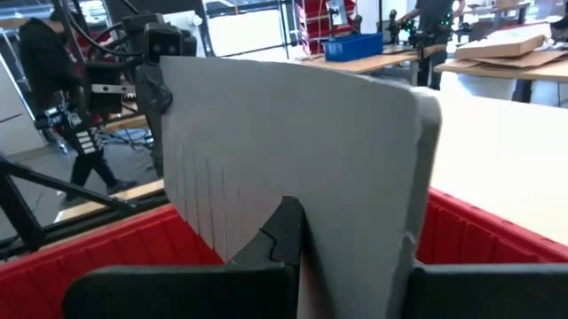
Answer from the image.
the panel near x=293, y=133 distance from lens (cm): 9.8
straight-line distance the spot at pixel x=271, y=159 to the panel near x=293, y=133 (cm): 2.0
z offset the spot at pixel x=96, y=87 from the spot at pixel x=247, y=127 (cm): 21.9
farther one between the spot at pixel x=531, y=167 and the spot at pixel x=272, y=159: spot at pixel x=531, y=167
greater camera distance (the spot at pixel x=257, y=237, the spot at pixel x=274, y=160): spot at pixel x=274, y=160
